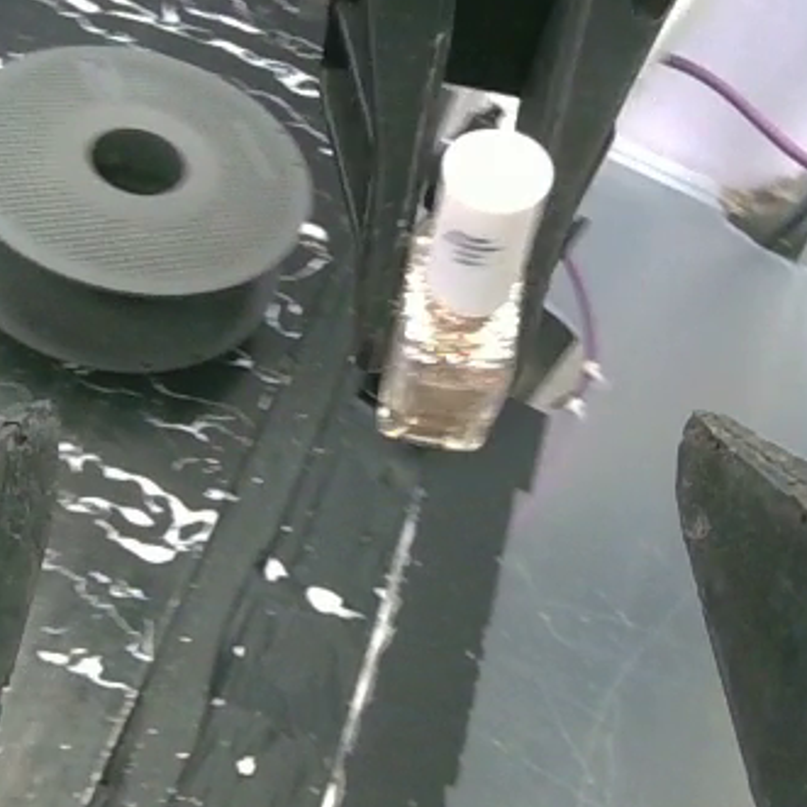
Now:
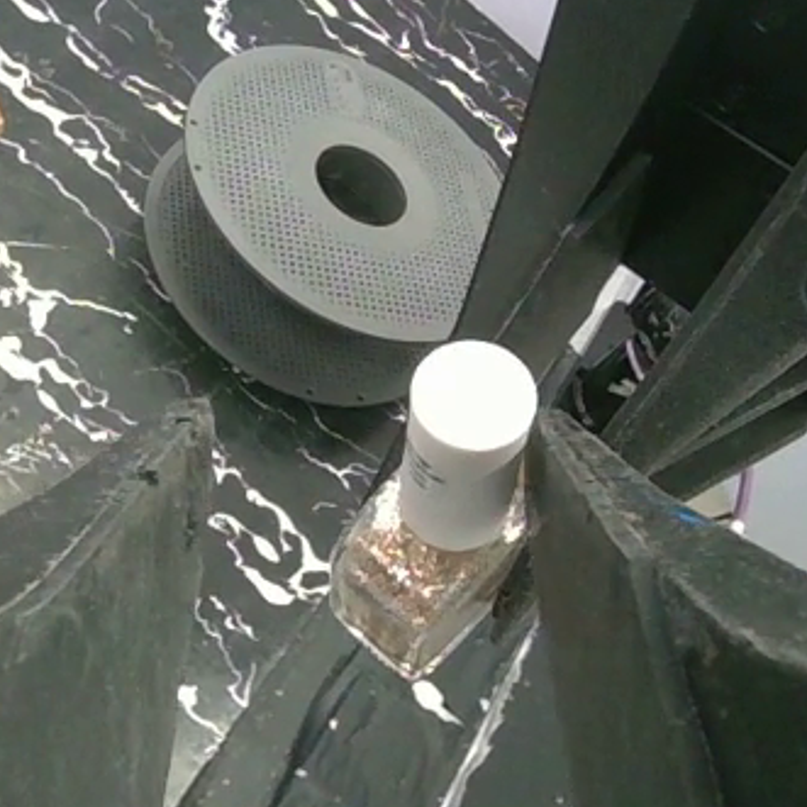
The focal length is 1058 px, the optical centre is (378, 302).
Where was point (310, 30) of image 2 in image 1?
[71, 31]
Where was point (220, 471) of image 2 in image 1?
[76, 460]
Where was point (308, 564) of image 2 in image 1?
[181, 518]
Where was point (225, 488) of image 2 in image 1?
[84, 474]
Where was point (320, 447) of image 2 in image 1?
[168, 411]
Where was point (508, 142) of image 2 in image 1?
[294, 81]
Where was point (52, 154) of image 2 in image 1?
out of view
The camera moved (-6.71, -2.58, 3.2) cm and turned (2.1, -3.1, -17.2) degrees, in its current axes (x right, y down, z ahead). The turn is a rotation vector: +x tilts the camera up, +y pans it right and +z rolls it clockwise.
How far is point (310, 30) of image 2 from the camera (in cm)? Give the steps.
In image 1: (71, 31)
Lens distortion: small
Without the rotation = (71, 31) rotated by (-2.1, 3.1, 17.2) degrees = (220, 6)
Shift in x = 220 - 310 = -90 px
Pixels from centre = 220 - 378 = -158 px
Depth = (focal length * move right - pixels from centre * move ahead) / shift = (1058 * (-6.71) - (-158) * 3.2) / (-90) = (-7099.18 - (-505.6)) / (-90) = -6593.58 / (-90) = 73.3 cm
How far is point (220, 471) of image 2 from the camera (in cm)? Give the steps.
In image 1: (76, 460)
Lens distortion: small
Without the rotation = (76, 460) rotated by (-2.1, 3.1, 17.2) degrees = (97, 409)
Shift in x = 97 - 220 = -123 px
Pixels from centre = 97 - 378 = -281 px
Depth = (focal length * move right - pixels from centre * move ahead) / shift = (1058 * (-6.71) - (-281) * 3.2) / (-123) = (-7099.18 - (-899.2)) / (-123) = -6199.98 / (-123) = 50.4 cm
